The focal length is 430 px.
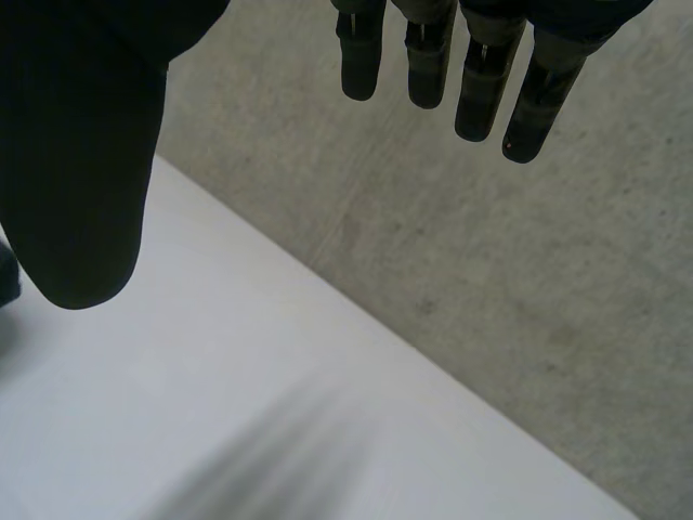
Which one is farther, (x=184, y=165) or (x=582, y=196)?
(x=184, y=165)

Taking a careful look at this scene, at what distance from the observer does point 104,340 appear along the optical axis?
443 mm

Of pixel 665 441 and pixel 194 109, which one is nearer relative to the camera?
pixel 665 441

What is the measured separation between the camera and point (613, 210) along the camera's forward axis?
579mm

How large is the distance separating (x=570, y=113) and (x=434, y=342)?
39.4 centimetres

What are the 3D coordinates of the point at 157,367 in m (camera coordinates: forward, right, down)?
(0.453, -0.197, 0.119)

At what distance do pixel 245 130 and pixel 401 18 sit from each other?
1.086ft

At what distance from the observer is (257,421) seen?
46.8 centimetres

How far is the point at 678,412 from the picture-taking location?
578mm

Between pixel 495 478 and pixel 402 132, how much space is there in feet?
1.682

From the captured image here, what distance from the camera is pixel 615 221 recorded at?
579 millimetres

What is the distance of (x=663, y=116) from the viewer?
545 mm

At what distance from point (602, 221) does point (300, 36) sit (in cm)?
56.0

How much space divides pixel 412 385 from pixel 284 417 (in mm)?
216

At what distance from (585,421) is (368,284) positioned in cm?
38.6

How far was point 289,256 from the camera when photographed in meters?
0.775

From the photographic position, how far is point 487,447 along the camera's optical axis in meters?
0.592

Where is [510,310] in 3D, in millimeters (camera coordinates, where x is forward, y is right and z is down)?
(647, 255, 82)

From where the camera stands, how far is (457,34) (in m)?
0.627

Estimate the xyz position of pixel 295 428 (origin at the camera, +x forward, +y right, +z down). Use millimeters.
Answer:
(483, -54, 195)
